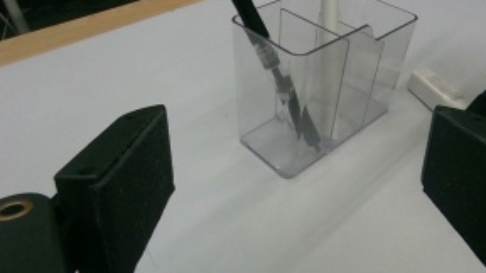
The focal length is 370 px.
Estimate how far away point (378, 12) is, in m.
0.284
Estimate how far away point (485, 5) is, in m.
0.488
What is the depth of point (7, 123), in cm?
30.1
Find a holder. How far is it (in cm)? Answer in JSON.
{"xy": [299, 117], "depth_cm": 22.3}
